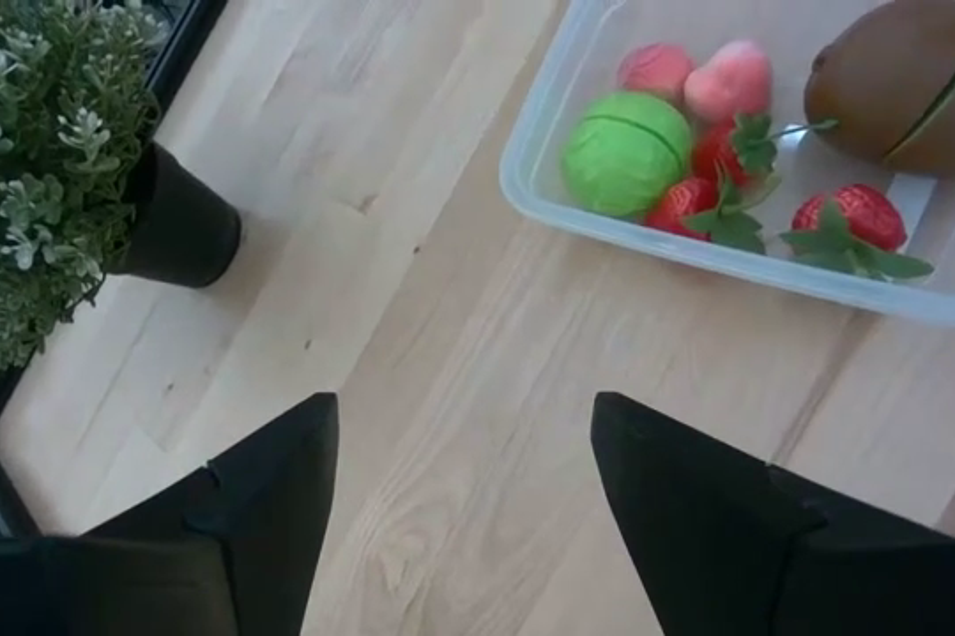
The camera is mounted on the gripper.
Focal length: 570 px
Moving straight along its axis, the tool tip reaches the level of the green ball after 137 millimeters.
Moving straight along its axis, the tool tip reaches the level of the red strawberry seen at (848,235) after 89 millimeters.
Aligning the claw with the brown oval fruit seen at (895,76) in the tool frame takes 140 millimeters to the right and 68 millimeters up.
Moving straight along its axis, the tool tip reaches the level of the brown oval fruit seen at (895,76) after 99 millimeters.
